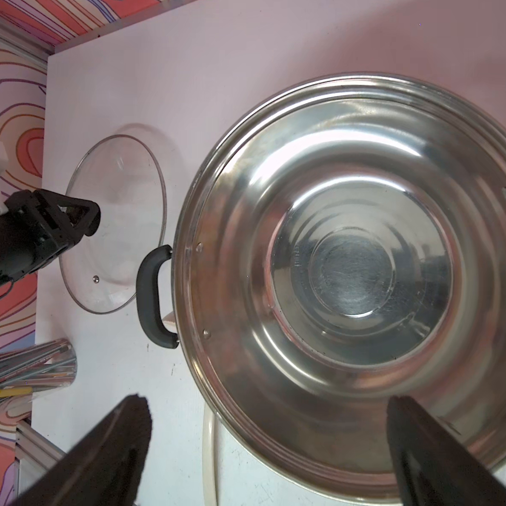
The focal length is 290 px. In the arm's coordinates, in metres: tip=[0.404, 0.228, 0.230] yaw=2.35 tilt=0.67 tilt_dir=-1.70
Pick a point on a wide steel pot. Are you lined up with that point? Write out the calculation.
Wide steel pot: pixel (373, 269)
Going straight down, the gripper lands at: (369, 314)
Offset right in the image ≈ 0.005 m
Offset up in the image ≈ 0.043 m
Image right, in the arm's axes = (cos(yaw), sin(yaw)) = (cos(2.35), sin(2.35)) = (-0.703, 0.711)
Image up, in the arm's axes = (-sin(yaw), cos(yaw)) = (-0.711, -0.703)
Move = offset right * image right + offset up * image up = 0.005 * (-0.703, 0.711) + 0.043 * (-0.711, -0.703) = (-0.034, -0.027) m
Goal = tip + move = (0.404, 0.228) + (-0.034, -0.027) = (0.370, 0.201) m
Distance to move = sqrt((-0.034)^2 + (-0.027)^2) = 0.043 m
Lined up (within 0.02 m)? 0.043 >= 0.02, so no
